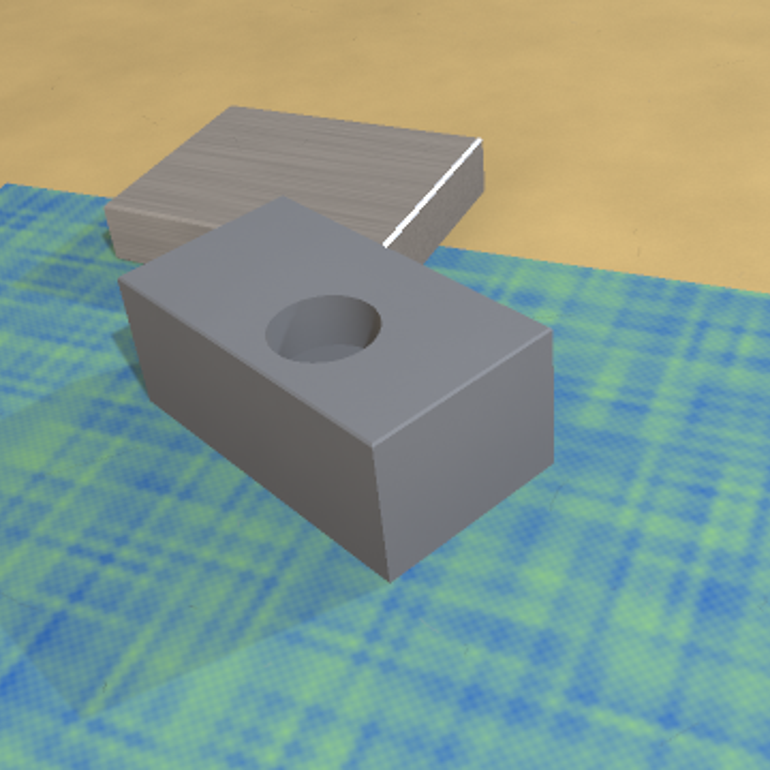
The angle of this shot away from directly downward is 53 degrees.
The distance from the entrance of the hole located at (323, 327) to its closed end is 12 millimetres.
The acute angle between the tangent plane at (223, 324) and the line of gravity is 90 degrees.
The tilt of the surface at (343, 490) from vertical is 0 degrees.
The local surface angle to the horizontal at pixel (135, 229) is 90 degrees.
